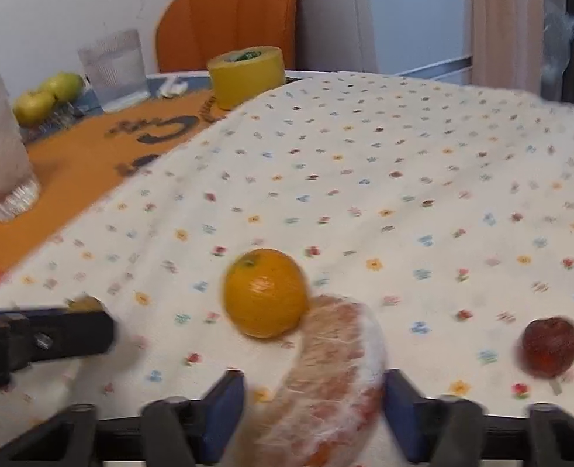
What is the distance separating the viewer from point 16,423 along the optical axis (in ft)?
0.562

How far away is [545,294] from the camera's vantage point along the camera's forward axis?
182 mm

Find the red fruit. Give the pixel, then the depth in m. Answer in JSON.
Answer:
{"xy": [550, 347], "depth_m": 0.144}

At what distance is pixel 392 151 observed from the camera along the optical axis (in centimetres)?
31.5

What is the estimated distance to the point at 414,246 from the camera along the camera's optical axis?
22.5cm

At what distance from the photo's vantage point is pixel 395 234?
0.233 meters

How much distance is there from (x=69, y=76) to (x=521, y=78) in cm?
108.1

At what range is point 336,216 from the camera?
10.08 inches

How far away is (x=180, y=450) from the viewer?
7.1 cm

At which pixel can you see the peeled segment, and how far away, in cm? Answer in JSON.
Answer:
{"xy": [324, 388], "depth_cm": 14.7}

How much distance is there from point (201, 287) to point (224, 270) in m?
0.017

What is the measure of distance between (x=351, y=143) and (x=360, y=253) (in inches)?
5.39

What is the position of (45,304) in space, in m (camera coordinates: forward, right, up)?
(0.239, -0.151, -0.040)

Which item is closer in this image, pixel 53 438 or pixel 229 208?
pixel 53 438

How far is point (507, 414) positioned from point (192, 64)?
1.168m

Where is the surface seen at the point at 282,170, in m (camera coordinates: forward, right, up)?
(0.319, -0.004, 0.046)

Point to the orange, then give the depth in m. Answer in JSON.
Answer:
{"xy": [265, 293], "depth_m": 0.179}

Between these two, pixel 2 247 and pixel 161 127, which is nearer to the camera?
pixel 2 247

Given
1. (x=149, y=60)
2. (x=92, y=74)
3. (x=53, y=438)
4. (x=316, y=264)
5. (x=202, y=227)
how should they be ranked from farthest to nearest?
1. (x=149, y=60)
2. (x=92, y=74)
3. (x=202, y=227)
4. (x=316, y=264)
5. (x=53, y=438)

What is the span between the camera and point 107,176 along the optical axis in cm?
37.8
